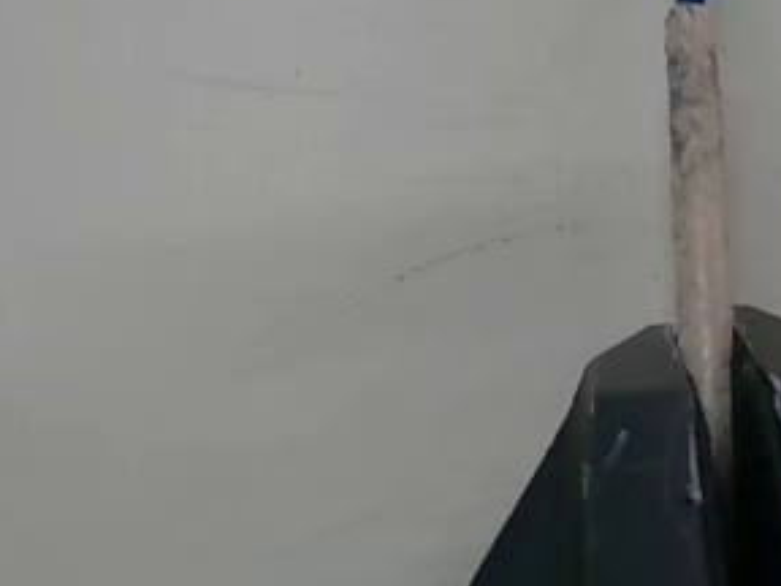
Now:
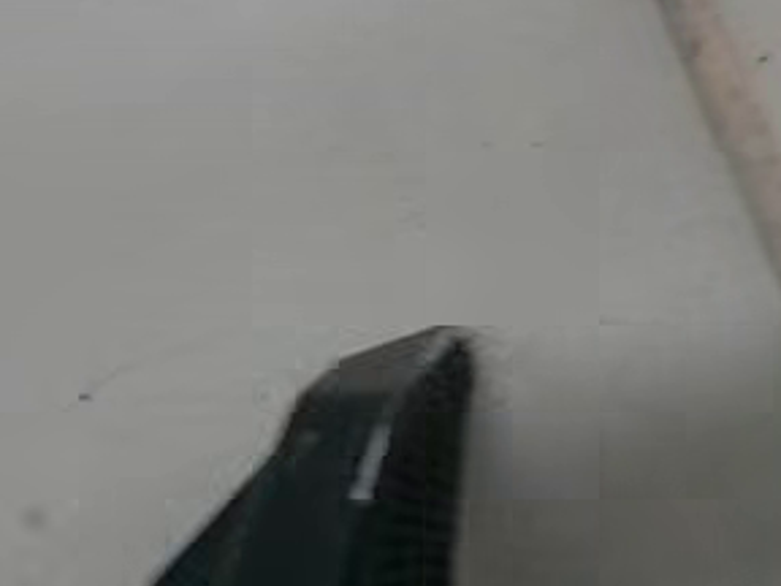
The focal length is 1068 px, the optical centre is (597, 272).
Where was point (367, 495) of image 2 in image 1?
on the gripper
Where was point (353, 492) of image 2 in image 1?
on the gripper
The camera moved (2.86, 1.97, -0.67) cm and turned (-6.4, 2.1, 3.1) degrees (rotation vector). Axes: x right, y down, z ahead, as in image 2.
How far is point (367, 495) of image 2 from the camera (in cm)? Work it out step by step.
In image 1: it moves with the camera, so can't triangulate
Depth: about 6.9 cm
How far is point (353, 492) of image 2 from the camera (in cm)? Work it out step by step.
In image 1: it moves with the camera, so can't triangulate
Depth: about 6.8 cm
